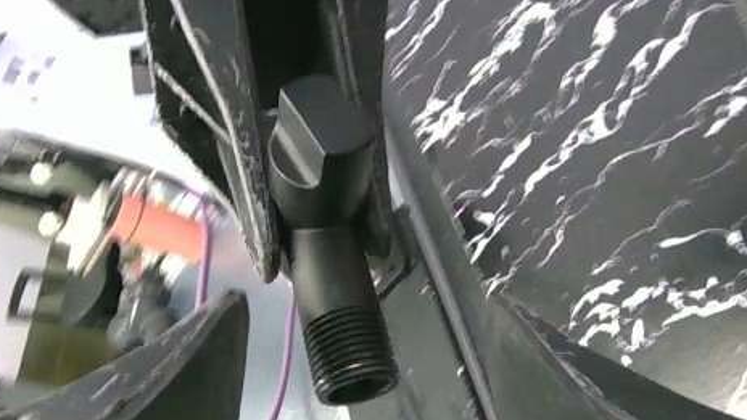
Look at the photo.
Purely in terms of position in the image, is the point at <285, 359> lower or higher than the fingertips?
Lower
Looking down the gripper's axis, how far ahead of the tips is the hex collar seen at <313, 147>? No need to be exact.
Roughly 2 cm
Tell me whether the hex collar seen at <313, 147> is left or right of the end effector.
Left
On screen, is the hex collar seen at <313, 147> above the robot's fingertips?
Yes
